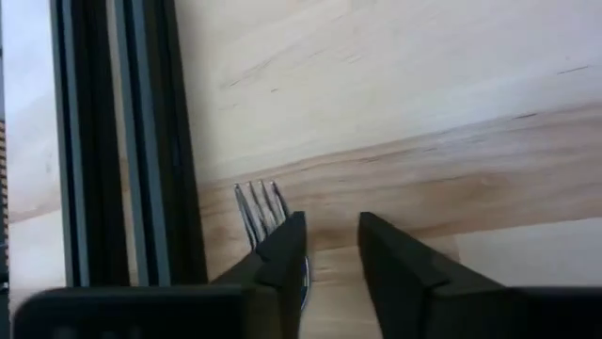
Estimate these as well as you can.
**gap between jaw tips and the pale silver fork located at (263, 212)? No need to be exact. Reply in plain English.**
Around 0.03 m to the pale silver fork located at (263, 212).

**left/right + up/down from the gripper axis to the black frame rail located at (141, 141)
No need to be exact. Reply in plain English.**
To center the black frame rail located at (141, 141) on the tool axis, the gripper moves 0.08 m to the left and 0.02 m up.

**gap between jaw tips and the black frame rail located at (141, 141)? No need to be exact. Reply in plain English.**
Around 0.09 m to the black frame rail located at (141, 141).

